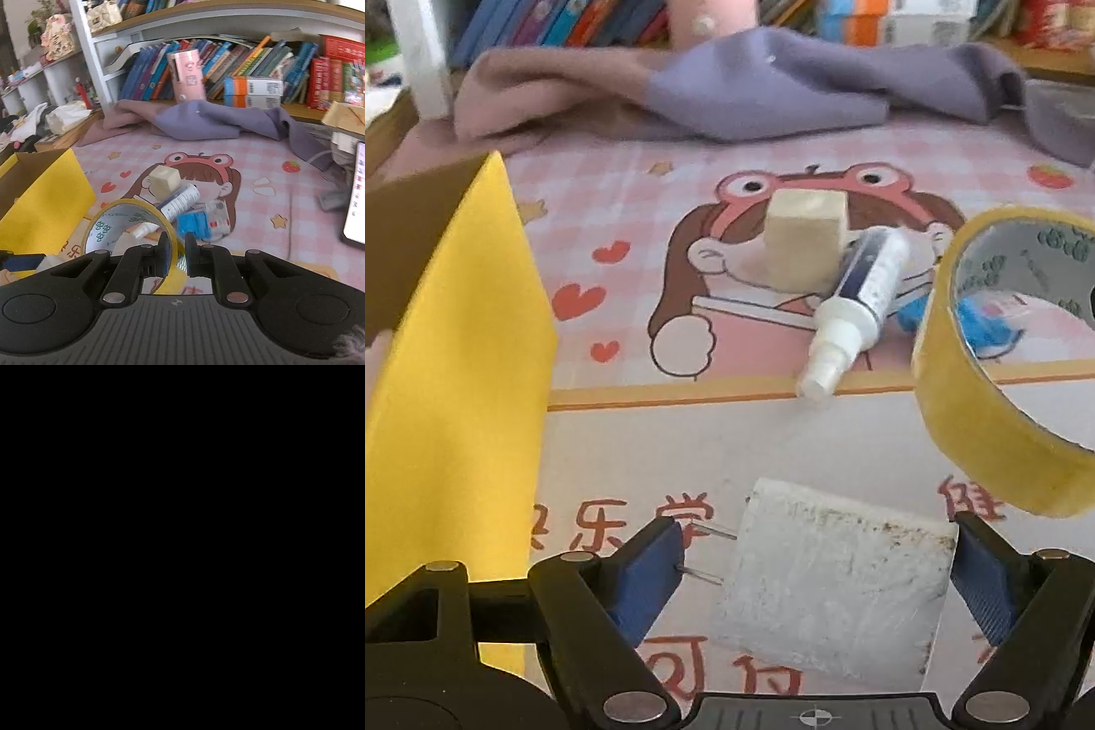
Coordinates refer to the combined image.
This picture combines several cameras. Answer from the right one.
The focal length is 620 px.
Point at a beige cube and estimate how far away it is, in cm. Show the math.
Position in the image: (804, 236)
Opposite edges: (802, 295), (806, 189)
Size in the image = √((806 - 802)² + (295 - 189)²) = 106 px
Physical size ≈ 5.8 cm
Distance from the camera = focal length · physical size / size in the image = 620 · 5.8 / 106 = 33.9 cm
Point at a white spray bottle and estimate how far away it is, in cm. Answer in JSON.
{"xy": [859, 310], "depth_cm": 28.9}
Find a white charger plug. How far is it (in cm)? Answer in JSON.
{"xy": [834, 592], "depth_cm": 12.3}
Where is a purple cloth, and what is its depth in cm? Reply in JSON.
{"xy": [776, 87], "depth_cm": 44.3}
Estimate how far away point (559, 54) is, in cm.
43.4
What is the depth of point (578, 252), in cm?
36.9
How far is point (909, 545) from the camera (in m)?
0.124
